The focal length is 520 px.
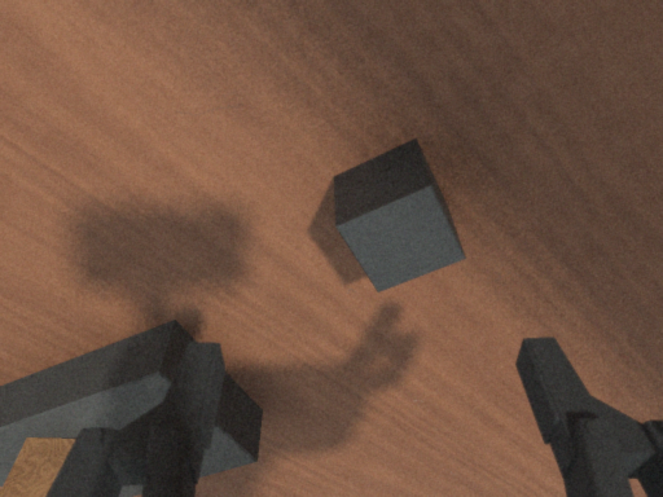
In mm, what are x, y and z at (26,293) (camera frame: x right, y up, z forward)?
(-130, -19, 222)

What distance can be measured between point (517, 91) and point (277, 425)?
20.9 centimetres

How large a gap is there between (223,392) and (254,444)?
1.27 inches

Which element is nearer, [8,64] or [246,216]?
[8,64]

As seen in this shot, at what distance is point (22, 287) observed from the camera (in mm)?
220

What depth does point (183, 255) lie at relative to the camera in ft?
0.689

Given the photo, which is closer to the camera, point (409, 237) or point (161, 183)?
point (409, 237)

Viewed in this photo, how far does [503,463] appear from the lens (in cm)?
31.4

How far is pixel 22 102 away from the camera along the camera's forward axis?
170 mm

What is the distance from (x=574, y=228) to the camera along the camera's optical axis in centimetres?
20.5

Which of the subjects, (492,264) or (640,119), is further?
(492,264)

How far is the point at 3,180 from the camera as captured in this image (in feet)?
0.615

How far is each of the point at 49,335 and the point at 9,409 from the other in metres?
0.039

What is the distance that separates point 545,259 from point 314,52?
0.415ft

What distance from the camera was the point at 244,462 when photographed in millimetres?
252

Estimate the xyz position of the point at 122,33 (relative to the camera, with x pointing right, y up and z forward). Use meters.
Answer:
(-0.063, 0.065, 0.157)

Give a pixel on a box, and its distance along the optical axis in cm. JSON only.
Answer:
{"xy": [121, 397], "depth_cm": 21.8}

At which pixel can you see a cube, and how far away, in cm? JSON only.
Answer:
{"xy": [395, 218], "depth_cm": 16.1}

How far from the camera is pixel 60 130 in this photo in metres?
0.176
